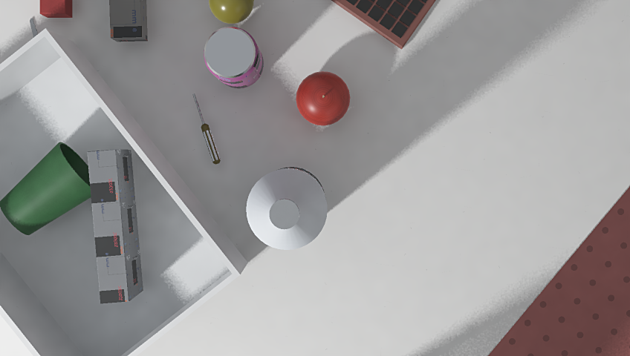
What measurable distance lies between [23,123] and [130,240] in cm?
22.4

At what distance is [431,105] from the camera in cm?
116.5

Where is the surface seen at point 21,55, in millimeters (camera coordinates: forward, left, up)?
(1047, 356, 148)

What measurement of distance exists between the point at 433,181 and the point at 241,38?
13.04 inches

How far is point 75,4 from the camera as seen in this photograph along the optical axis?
1.161 meters

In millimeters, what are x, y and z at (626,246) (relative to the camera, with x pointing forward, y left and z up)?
(1877, -677, -149)

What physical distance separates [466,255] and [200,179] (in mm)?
373

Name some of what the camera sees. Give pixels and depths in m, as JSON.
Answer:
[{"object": "screwdriver", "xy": [208, 137], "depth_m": 1.155}, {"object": "jar", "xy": [233, 57], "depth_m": 1.031}]

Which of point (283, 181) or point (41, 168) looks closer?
point (283, 181)

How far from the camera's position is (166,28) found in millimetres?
1162

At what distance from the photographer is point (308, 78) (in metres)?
1.114

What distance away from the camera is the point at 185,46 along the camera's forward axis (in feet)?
3.814

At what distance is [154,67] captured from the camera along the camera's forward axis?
1163 millimetres

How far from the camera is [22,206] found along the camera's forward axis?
1092mm

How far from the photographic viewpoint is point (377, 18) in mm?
1145

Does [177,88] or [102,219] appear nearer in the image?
[102,219]

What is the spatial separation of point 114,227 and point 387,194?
0.362m
